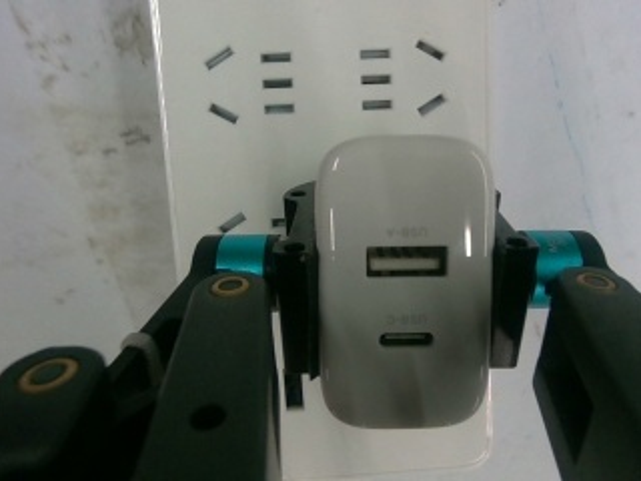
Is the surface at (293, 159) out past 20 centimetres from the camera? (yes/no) no
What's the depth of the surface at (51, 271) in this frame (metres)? approx. 0.15 metres
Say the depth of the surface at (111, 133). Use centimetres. approx. 14 centimetres
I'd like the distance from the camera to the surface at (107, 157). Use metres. approx. 0.14 metres
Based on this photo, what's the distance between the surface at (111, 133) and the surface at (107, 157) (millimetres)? approx. 8 millimetres
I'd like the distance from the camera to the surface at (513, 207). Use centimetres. approx. 14 centimetres
